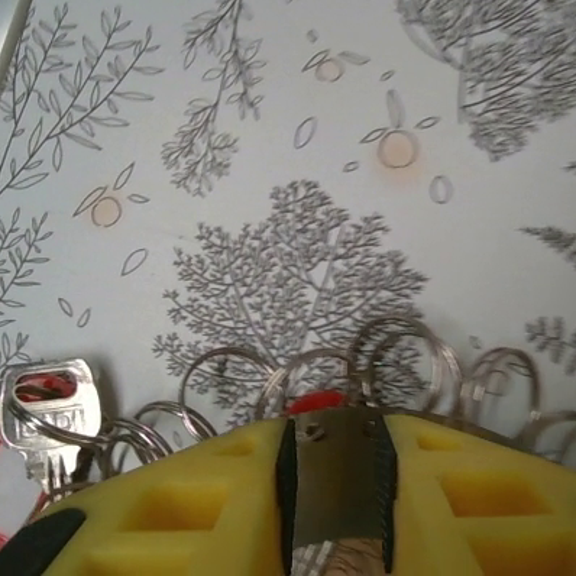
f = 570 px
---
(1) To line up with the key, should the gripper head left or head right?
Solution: left
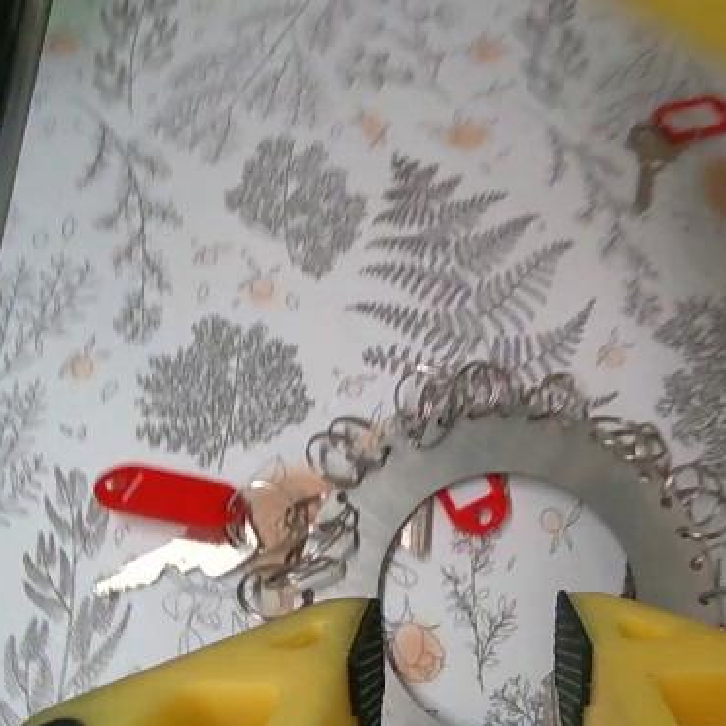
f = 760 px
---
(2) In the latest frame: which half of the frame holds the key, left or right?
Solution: right
